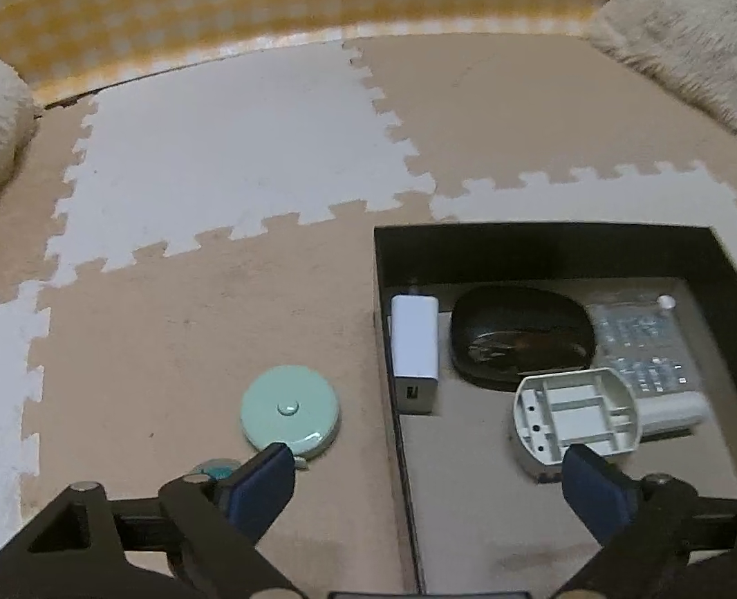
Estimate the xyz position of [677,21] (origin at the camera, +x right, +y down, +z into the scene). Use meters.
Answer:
(0.338, -0.327, 0.447)

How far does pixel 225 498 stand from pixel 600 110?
50.0 cm

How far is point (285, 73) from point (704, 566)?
20.72 inches

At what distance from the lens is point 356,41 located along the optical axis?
536 mm

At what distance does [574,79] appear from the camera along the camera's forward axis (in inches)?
19.61

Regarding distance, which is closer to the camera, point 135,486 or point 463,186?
point 135,486

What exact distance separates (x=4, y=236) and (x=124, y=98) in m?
0.20

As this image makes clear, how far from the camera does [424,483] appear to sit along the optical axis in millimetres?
231

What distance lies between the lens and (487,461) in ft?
0.78

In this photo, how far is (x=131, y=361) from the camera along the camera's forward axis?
0.914 feet

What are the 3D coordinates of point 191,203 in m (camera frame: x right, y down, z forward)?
(-0.132, -0.072, 0.363)

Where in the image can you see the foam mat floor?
[236,160]

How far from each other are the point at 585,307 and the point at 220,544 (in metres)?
0.26

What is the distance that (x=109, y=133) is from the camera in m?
0.43

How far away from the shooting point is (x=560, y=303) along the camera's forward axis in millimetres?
264

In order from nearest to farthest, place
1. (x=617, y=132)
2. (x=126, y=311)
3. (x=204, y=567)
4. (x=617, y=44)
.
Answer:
(x=204, y=567)
(x=126, y=311)
(x=617, y=132)
(x=617, y=44)

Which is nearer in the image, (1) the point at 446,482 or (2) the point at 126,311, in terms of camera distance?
(1) the point at 446,482

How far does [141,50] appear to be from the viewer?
48.9 cm
